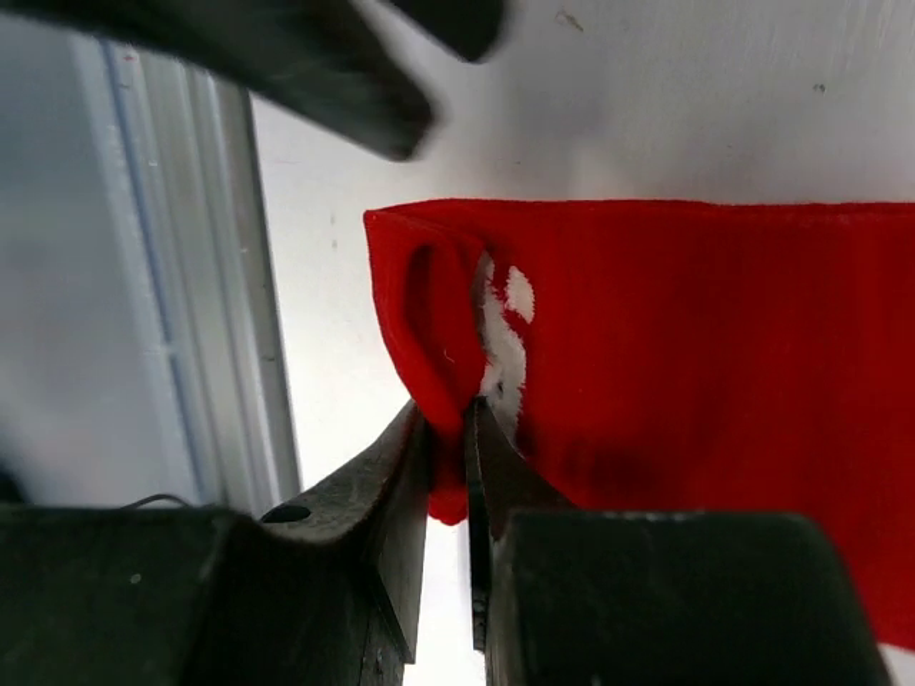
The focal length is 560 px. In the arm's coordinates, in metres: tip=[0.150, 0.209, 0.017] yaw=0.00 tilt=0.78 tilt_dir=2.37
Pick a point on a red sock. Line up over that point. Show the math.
Red sock: pixel (675, 356)
Going straight down, the gripper lands at: (471, 395)
Error right in the picture ~ 0.056 m
Error up in the picture ~ 0.029 m
Picture right, in the arm's axes = (cos(yaw), sin(yaw)) = (cos(0.00), sin(0.00)) = (1.000, 0.000)
Picture up, in the arm's axes = (-sin(yaw), cos(yaw)) = (0.000, 1.000)
Move = error right * picture right + error up * picture up = 0.056 * (1.000, 0.000) + 0.029 * (0.000, 1.000) = (0.056, 0.029) m
Target = tip + move = (0.150, 0.209) + (0.056, 0.029) = (0.206, 0.238) m
Length of the move = sqrt(0.056**2 + 0.029**2) = 0.063 m
Lined up to begin with (within 0.02 m)? 0.063 >= 0.02, so no
